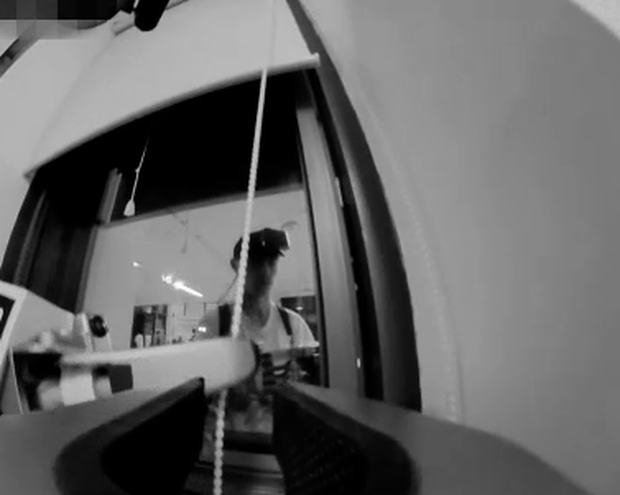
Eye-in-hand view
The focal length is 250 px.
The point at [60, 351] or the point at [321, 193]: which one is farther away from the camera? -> I'd go with the point at [321, 193].
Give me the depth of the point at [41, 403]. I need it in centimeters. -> The depth is 6.8cm.
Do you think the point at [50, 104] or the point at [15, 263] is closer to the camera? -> Going with the point at [15, 263].
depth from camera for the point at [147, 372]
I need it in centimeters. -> 8.9cm, roughly.
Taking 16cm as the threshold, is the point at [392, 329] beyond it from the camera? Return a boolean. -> True
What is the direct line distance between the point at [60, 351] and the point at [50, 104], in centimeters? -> Around 82.7cm, point to point.
